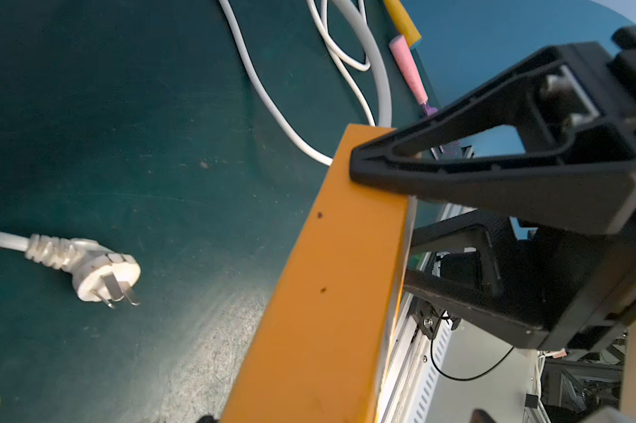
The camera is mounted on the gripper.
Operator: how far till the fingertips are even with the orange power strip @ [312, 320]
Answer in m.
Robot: 0.012
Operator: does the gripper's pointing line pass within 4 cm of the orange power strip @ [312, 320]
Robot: yep
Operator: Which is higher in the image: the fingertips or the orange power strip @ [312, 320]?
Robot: the orange power strip @ [312, 320]
